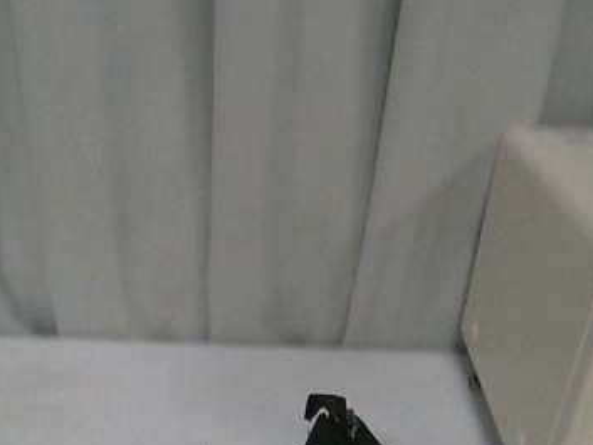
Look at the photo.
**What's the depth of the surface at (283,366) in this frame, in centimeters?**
53.9

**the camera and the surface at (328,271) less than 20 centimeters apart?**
No

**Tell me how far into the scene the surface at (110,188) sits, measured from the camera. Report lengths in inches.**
19.1

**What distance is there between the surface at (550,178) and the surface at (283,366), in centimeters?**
25.8

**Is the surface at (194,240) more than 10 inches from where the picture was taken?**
Yes

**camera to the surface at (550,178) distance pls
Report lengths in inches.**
15.3

